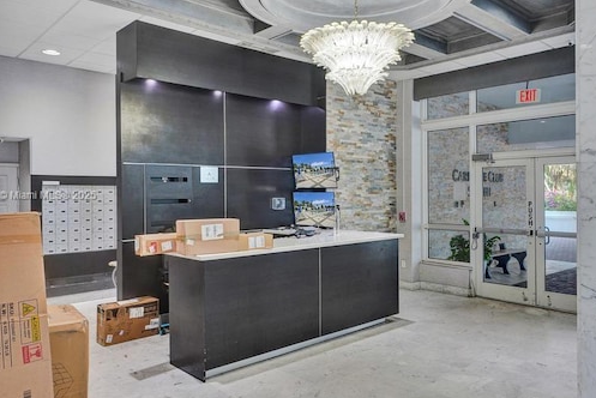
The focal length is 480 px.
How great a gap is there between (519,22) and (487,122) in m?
1.70

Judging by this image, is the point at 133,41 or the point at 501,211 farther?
the point at 501,211

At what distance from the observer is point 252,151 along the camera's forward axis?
22.8 ft

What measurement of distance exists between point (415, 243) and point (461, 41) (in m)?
3.22

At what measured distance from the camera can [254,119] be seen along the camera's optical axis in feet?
22.9

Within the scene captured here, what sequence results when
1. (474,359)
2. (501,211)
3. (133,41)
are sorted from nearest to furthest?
(474,359)
(133,41)
(501,211)

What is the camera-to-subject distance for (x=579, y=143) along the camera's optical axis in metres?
2.61

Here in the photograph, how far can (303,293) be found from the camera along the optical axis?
4.85m

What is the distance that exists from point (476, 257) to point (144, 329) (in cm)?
478

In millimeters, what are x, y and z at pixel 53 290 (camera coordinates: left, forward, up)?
(3728, 7558, -1401)

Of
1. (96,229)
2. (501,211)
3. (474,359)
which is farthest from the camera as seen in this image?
(96,229)

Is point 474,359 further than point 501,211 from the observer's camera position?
No

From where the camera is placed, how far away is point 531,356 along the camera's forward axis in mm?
4553

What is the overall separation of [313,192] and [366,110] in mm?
1837

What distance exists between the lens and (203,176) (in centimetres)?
637

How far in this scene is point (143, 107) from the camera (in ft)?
19.2

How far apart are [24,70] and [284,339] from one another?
5831mm

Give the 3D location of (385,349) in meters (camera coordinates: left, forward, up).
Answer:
(-0.89, 4.84, -1.53)

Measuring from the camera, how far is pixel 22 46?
265 inches

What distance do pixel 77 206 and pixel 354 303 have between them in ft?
16.6

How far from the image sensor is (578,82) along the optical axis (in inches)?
103

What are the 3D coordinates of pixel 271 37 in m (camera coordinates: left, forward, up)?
(0.32, 5.98, 2.00)

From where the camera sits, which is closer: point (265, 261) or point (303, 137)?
point (265, 261)
